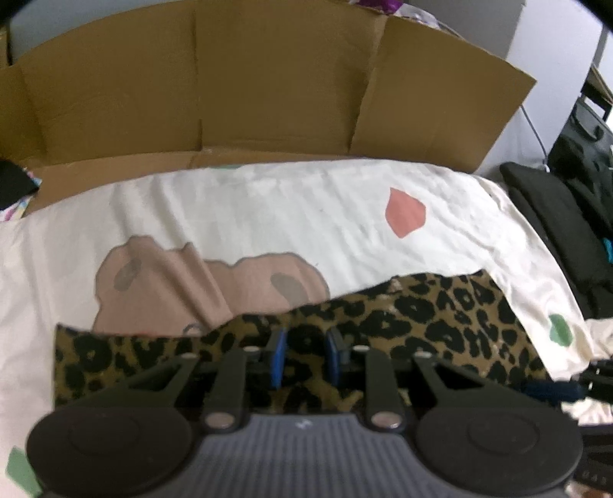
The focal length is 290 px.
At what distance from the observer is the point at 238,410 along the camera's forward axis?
6.3 centimetres

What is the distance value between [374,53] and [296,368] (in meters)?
0.338

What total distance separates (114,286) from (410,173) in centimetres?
36.0

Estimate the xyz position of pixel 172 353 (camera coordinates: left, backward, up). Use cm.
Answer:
(8.5, -16.2, -5.3)

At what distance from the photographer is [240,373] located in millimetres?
82

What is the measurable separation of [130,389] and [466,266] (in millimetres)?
297

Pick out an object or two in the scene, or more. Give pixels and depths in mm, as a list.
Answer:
- cream printed bedsheet (268, 214): 266 mm
- cardboard box (230, 87): 294 mm

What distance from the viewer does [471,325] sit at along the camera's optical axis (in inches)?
7.32

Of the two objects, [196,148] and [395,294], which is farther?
[196,148]

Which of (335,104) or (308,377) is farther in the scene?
(335,104)

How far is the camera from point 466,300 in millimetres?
198

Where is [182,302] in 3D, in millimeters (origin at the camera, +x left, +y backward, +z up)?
(92, -196, -24)

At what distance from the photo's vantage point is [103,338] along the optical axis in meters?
0.155

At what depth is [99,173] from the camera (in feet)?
0.991

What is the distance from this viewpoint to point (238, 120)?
13.06 inches

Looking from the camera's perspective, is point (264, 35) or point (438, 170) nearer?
point (264, 35)

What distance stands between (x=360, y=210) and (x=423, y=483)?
0.273 metres

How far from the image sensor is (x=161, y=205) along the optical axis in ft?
0.831
